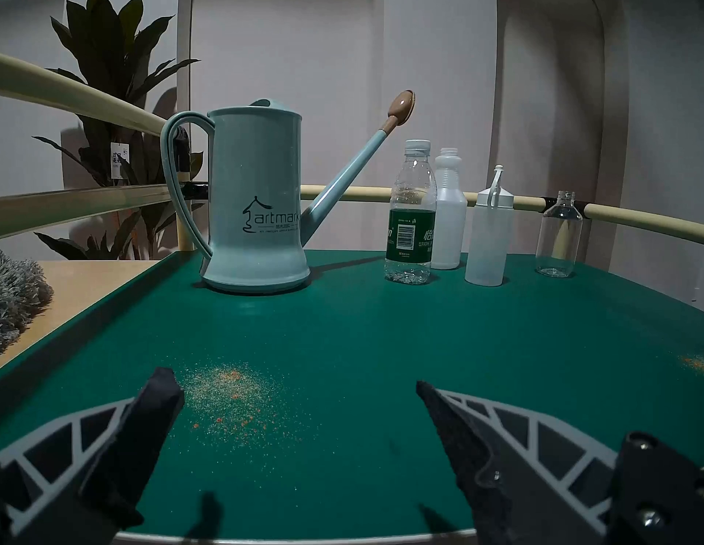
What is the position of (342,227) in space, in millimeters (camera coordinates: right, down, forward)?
(-41, -214, 1687)

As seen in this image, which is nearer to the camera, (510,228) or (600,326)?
(600,326)

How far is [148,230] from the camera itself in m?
1.292

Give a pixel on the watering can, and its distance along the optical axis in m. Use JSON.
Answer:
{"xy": [256, 209], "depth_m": 0.388}

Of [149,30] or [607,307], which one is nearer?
[607,307]

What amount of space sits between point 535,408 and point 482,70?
162.1 centimetres

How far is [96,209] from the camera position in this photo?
0.307 m

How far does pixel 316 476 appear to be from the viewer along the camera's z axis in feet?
0.507

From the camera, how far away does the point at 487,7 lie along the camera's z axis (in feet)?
4.631

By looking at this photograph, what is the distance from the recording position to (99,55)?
939 mm

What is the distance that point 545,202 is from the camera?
71.9 centimetres

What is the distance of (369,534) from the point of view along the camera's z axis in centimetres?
12.6

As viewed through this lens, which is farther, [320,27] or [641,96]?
[641,96]

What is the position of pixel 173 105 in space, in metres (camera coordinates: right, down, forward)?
(-0.671, -0.647, 1.269)

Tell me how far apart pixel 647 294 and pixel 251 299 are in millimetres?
583

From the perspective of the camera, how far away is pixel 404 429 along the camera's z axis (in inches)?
7.62

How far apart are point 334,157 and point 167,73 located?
762 millimetres

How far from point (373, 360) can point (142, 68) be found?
4.856ft
